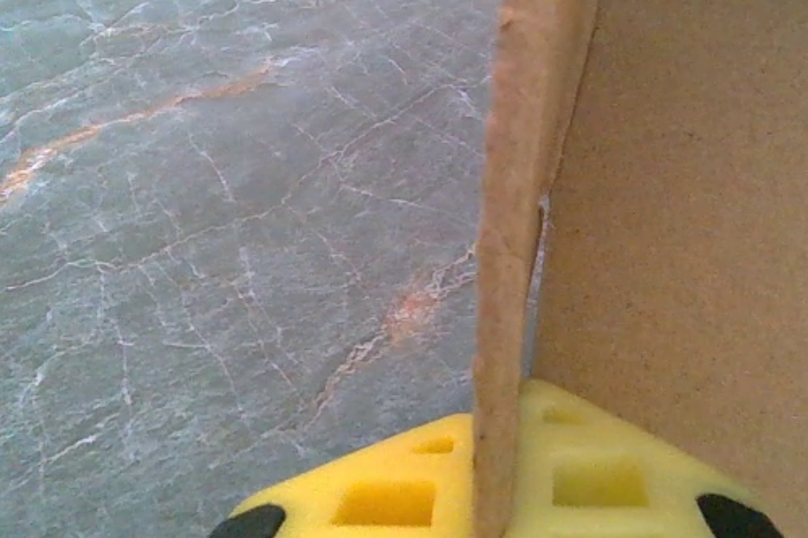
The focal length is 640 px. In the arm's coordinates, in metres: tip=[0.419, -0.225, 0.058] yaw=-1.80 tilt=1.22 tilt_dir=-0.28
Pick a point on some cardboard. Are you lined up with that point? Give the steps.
Cardboard: at (774, 192)
Where the gripper would land if it went straight down: (492, 425)
Gap right in the picture ≈ 0.039 m
Gap up in the picture ≈ 0.027 m
Picture right, in the arm's axes = (cos(yaw), sin(yaw)) = (cos(-1.80), sin(-1.80)) = (-0.227, -0.974)
Picture up, in the arm's axes = (-sin(yaw), cos(yaw)) = (0.974, -0.227)
Move = gap right × picture right + gap up × picture up = 0.039 × (-0.227, -0.974) + 0.027 × (0.974, -0.227) = (0.017, -0.044) m
New position = tip + move = (0.419, -0.225) + (0.017, -0.044) = (0.436, -0.269) m
Distance to move = √(0.017² + (-0.044)²) = 0.047 m
Lined up (within 0.02 m)? 0.047 ≥ 0.02, so no
